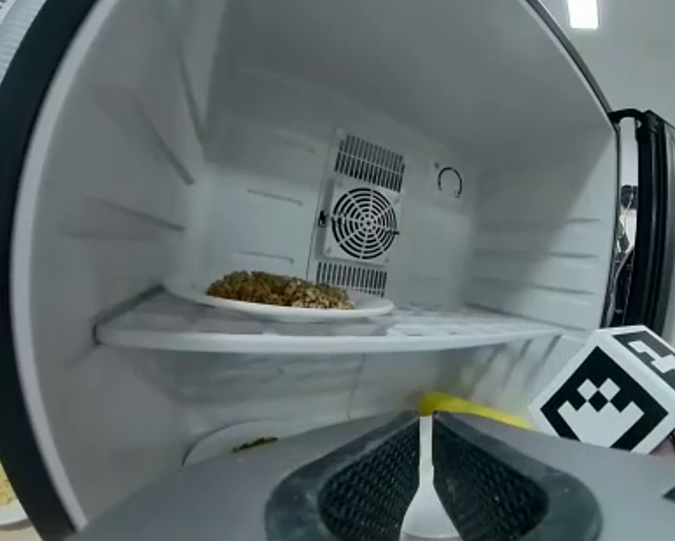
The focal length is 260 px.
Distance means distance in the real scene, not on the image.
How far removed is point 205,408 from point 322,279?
18.6 centimetres

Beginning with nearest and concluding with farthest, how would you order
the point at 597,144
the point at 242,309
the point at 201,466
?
the point at 201,466 → the point at 242,309 → the point at 597,144

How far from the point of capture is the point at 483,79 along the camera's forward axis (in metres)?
0.186

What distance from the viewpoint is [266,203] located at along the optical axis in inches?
10.69

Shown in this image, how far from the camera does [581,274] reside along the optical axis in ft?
0.646

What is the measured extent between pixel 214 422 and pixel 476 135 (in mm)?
448

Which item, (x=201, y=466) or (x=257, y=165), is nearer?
(x=201, y=466)

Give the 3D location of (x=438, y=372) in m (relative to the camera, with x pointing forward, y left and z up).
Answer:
(0.355, -0.143, -0.153)

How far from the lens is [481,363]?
12.06 inches

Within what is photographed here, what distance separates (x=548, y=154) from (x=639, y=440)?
31.5 centimetres

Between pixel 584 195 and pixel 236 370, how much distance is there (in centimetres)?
42.0

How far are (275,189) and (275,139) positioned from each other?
0.171 ft

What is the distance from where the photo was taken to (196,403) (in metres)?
0.258

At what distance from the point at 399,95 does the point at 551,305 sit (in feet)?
0.946

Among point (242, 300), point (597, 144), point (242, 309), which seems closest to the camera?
point (242, 309)

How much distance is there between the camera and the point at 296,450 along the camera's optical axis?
3.06 inches

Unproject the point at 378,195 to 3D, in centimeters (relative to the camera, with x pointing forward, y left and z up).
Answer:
(30.3, -4.5, 8.9)

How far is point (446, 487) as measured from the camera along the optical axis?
82 mm

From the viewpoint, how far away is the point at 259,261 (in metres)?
0.276

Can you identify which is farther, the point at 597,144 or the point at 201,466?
the point at 597,144

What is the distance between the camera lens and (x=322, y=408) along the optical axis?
0.306 m

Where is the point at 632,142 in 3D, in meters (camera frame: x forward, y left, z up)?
(0.153, -0.301, 0.149)

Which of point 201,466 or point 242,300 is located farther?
point 242,300
